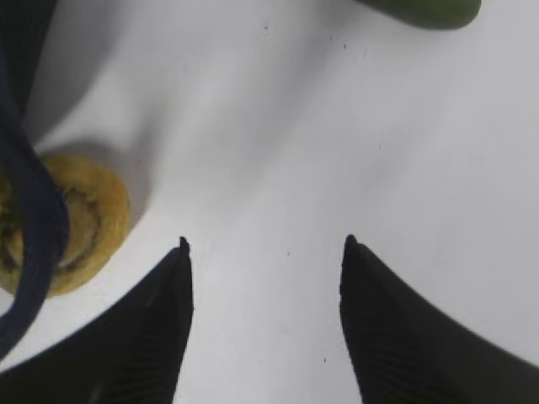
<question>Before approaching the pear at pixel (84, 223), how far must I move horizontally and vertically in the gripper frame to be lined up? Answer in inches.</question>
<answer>left by 3.4, down by 1.0</answer>
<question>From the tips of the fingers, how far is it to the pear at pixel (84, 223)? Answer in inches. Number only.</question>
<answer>4.8</answer>
